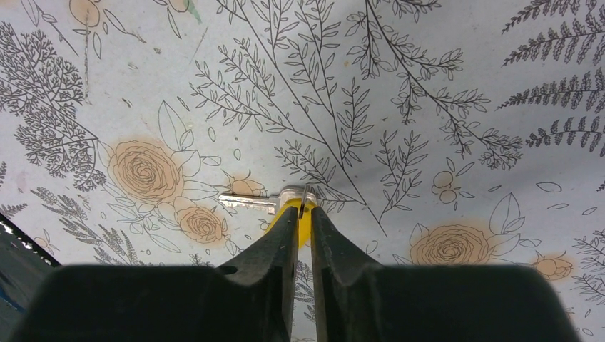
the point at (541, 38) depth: 11.7 centimeters
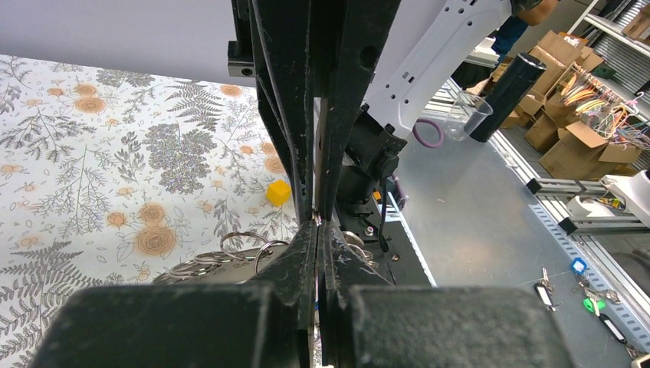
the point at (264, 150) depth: 56.4 centimeters
